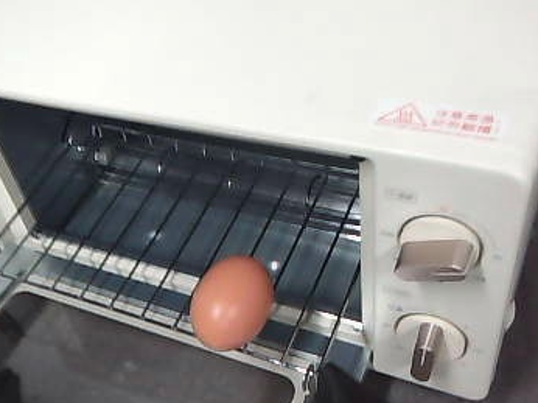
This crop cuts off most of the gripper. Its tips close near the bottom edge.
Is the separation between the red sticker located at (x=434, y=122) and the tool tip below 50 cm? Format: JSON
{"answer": true}
